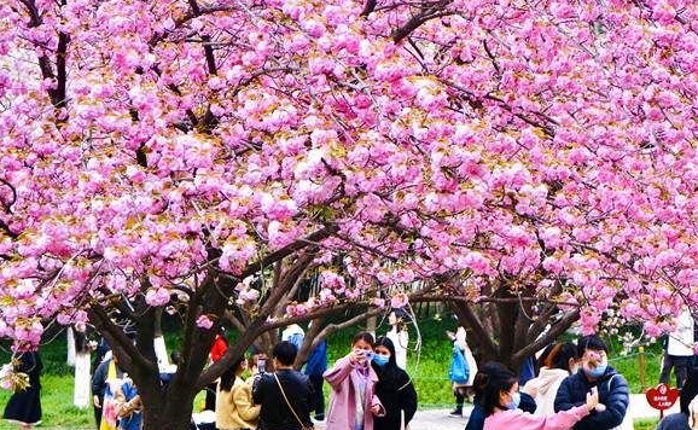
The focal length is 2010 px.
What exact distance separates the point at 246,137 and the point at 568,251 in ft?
7.88

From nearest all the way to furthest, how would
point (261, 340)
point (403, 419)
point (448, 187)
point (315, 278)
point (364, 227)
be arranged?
point (448, 187)
point (364, 227)
point (403, 419)
point (261, 340)
point (315, 278)

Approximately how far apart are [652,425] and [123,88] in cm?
1682

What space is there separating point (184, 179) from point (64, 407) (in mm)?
22158

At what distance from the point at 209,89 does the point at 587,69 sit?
8.80ft

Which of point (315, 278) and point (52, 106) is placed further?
point (315, 278)

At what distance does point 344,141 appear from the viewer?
39.6ft

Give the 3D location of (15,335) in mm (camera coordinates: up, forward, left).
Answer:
(-650, 10918, 1805)

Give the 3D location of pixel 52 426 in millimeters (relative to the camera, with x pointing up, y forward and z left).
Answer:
(-3199, 30434, 4472)

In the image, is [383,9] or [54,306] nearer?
[54,306]

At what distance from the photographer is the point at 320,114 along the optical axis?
469 inches

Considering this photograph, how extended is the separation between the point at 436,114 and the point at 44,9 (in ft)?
9.42

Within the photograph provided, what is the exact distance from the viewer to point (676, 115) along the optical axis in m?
13.7

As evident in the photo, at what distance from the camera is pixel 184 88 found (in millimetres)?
14371

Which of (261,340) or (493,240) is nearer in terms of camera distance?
(493,240)

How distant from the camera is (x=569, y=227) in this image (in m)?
13.9

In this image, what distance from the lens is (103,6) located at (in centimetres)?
1338

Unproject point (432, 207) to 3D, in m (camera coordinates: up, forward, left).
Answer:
(0.04, 11.11, -0.46)

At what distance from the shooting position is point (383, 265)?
1596 centimetres

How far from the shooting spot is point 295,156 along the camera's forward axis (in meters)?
11.2

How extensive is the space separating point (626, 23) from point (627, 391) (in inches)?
103

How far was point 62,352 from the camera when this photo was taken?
148 ft

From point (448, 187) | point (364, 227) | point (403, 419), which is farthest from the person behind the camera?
point (403, 419)
